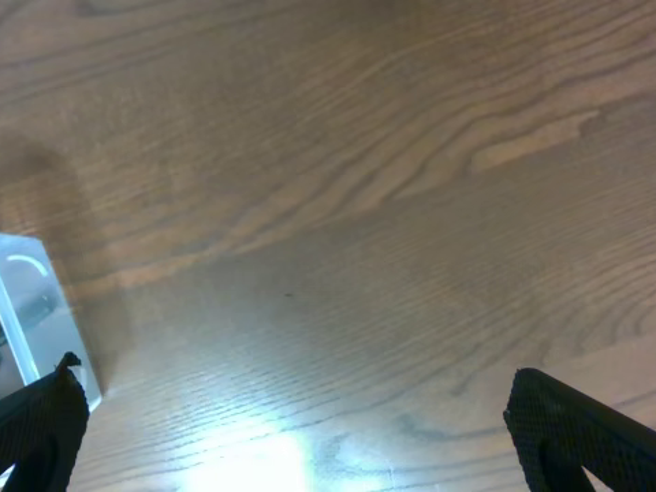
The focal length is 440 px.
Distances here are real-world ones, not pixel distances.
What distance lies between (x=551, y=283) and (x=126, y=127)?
0.398 meters

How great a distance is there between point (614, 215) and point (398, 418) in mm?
256

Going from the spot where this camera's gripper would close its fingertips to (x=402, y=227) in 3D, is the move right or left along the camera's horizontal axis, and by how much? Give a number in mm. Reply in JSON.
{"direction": "right", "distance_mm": 72}

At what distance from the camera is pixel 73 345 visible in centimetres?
37.4

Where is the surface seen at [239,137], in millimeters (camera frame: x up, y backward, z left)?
(96, -387, 78)

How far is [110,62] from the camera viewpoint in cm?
38.2

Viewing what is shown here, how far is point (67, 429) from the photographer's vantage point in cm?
8.7

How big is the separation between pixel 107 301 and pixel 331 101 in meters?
0.268

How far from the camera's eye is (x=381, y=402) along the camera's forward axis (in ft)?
1.292

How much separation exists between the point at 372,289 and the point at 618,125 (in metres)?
0.254

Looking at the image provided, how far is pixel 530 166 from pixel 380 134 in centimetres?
13.2

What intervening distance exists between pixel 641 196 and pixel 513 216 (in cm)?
11.0

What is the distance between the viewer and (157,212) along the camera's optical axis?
15.17 inches

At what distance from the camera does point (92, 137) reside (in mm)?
383

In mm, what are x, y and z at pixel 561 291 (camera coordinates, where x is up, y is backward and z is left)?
(-40, -398, -200)

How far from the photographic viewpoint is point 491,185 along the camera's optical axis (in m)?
0.395

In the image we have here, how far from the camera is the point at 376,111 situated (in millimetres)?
391

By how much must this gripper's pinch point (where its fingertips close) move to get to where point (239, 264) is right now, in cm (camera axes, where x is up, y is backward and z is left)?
(1.8, -29.4, 7.0)

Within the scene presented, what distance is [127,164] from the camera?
384 millimetres

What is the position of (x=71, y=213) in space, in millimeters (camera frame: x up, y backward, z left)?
(29, -383, 232)

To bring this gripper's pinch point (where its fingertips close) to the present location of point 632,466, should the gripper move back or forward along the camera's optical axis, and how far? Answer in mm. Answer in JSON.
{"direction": "back", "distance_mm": 29}

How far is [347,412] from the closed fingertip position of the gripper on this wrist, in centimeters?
32.0
